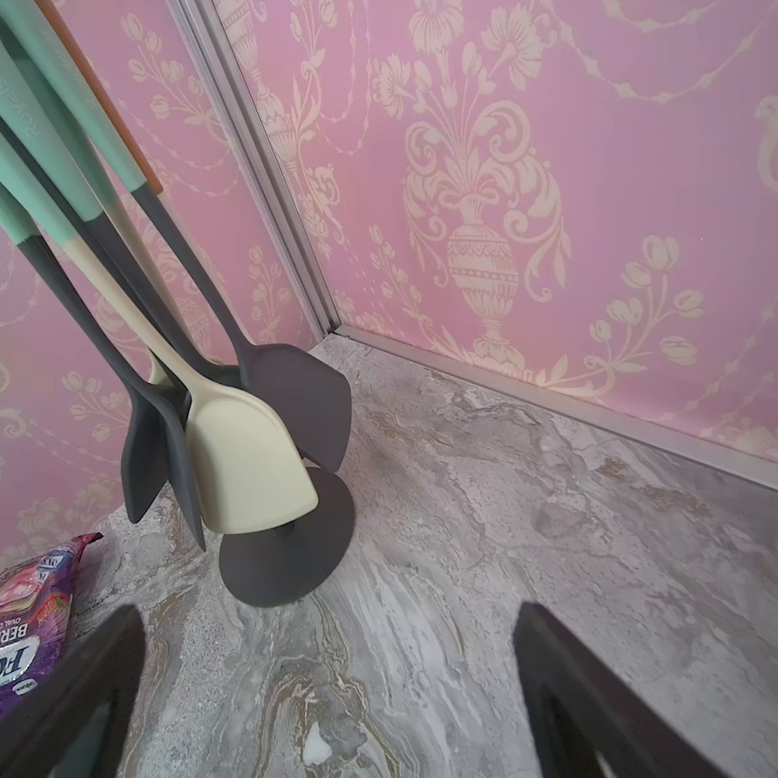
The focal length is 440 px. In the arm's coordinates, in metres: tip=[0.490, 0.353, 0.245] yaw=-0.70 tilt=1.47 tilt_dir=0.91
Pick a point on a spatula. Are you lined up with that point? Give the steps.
Spatula: pixel (247, 464)
Going straight down, the gripper lands: below the image
Offset right in the image ≈ -0.088 m
Offset up in the image ≈ 0.164 m
Image right, in the arm's axes = (cos(yaw), sin(yaw)) = (cos(-0.70), sin(-0.70)) = (0.765, -0.644)
Image up, in the arm's axes = (-sin(yaw), cos(yaw)) = (0.644, 0.765)
Move = offset right × image right + offset up × image up = -0.088 × (0.765, -0.644) + 0.164 × (0.644, 0.765) = (0.038, 0.182) m
New position = tip + move = (0.490, 0.353) + (0.038, 0.182) = (0.528, 0.535) m
Distance to move = √(0.038² + 0.182²) = 0.186 m
Lined up (within 0.02 m)? 0.186 ≥ 0.02, so no
